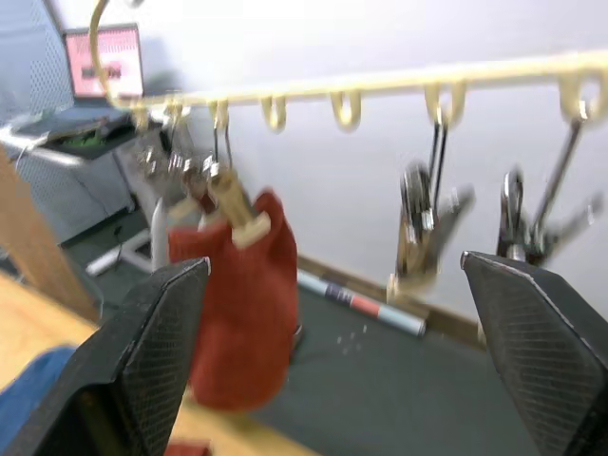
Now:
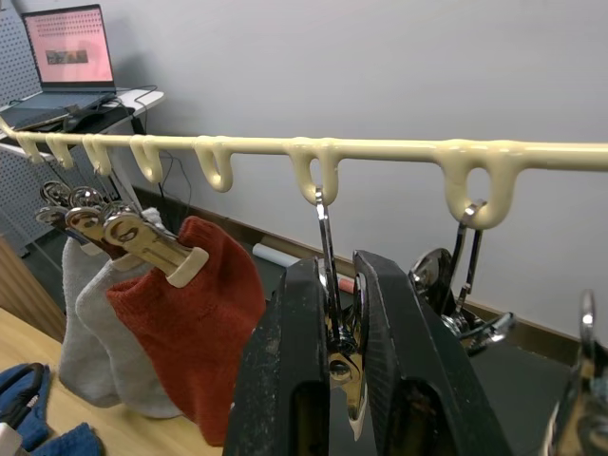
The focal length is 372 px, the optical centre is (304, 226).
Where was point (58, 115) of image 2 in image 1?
[90, 125]
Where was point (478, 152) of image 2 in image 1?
moved
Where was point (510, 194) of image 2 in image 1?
moved
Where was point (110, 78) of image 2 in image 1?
[141, 93]
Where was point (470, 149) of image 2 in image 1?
moved
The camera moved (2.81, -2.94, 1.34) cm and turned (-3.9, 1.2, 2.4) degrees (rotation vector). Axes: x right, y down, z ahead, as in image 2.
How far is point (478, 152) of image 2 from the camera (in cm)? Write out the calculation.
Match in image 1: it moved, so can't triangulate
Estimated depth ≈ 8.4 cm
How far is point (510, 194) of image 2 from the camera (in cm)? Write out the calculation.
Match in image 1: it moved, so can't triangulate
Estimated depth ≈ 8.7 cm
